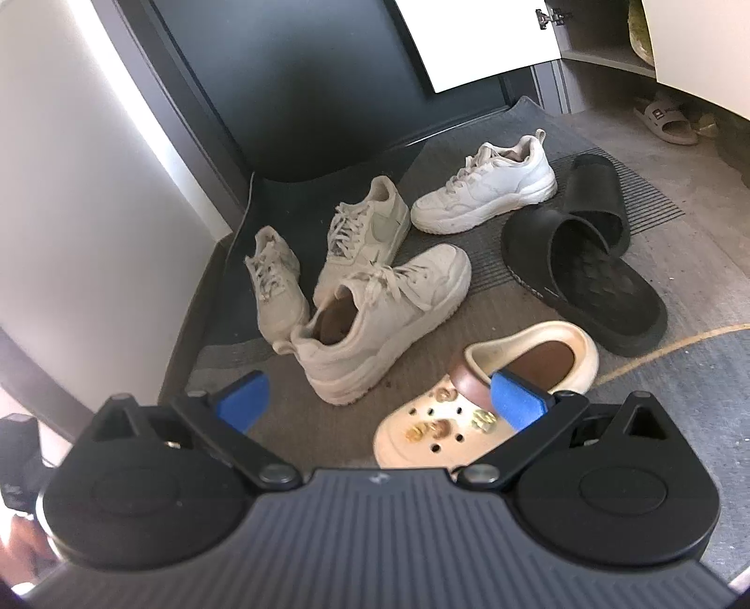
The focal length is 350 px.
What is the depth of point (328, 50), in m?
0.830
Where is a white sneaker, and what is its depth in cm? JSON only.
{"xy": [498, 180], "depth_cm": 55.2}
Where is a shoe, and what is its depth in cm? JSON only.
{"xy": [378, 309], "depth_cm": 41.3}
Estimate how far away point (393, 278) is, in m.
0.423
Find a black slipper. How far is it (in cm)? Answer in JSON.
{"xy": [556, 252], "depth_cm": 41.0}
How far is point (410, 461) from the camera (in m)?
0.299
